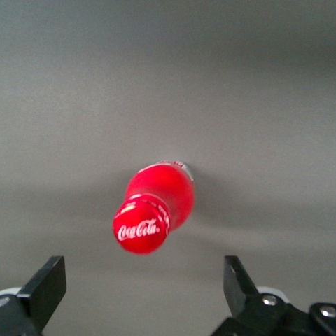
how far left-right is the coke bottle @ <156, 207> relative to the hand
Right 0.009 metres
wrist camera: gripper needs up or down to point at the coke bottle @ <156, 207>?
Up
